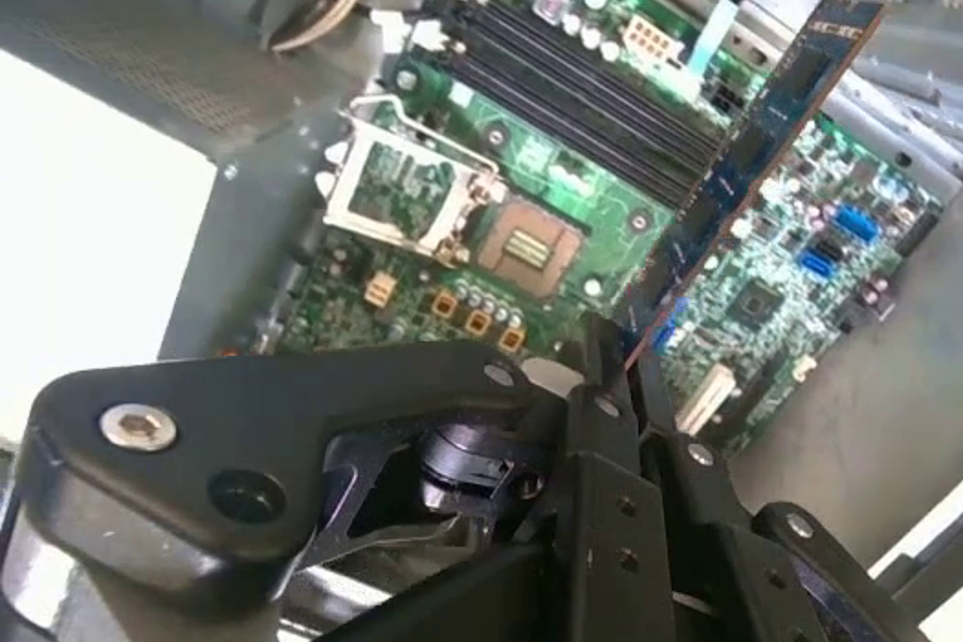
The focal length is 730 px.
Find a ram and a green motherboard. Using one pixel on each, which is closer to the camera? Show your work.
Ram: pixel (763, 138), depth ≈ 14.0 cm
Green motherboard: pixel (551, 166), depth ≈ 32.5 cm
Compare the depths: 14.0 < 32.5
Closer to the camera: ram
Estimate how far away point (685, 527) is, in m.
0.104
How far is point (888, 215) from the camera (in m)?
0.338
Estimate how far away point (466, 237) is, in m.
0.340
